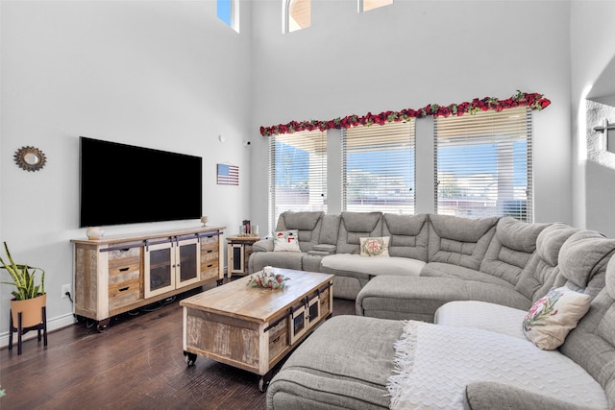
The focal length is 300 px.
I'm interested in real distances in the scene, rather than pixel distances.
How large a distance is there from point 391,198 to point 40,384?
13.0 ft

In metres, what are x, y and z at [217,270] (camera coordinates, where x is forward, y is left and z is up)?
(3.90, 1.18, -0.86)

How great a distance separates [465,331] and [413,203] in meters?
2.83

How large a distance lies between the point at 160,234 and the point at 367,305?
86.7 inches

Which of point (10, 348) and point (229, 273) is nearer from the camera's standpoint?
point (10, 348)

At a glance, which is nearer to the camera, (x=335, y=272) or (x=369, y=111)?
(x=335, y=272)

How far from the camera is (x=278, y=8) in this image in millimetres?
5020

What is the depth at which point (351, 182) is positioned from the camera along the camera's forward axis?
179 inches

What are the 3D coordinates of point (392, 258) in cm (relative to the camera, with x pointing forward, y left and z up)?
(348, -99, -63)

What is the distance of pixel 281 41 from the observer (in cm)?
500

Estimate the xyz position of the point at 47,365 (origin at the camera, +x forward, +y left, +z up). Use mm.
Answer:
(2061, 1801, -1112)

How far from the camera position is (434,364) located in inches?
47.6

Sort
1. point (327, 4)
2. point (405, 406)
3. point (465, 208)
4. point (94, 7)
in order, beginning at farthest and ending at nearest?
1. point (327, 4)
2. point (465, 208)
3. point (94, 7)
4. point (405, 406)

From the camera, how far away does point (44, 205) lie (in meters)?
2.59

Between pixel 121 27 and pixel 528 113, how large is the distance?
4742 mm

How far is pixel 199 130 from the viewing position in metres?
4.16

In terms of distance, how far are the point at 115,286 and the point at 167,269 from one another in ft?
1.85

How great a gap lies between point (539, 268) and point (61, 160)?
13.3 ft

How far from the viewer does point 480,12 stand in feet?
12.4

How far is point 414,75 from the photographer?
13.5 feet

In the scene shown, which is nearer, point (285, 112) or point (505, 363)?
point (505, 363)

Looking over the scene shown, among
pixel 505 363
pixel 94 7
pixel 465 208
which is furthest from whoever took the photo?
pixel 465 208

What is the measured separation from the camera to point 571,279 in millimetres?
1574
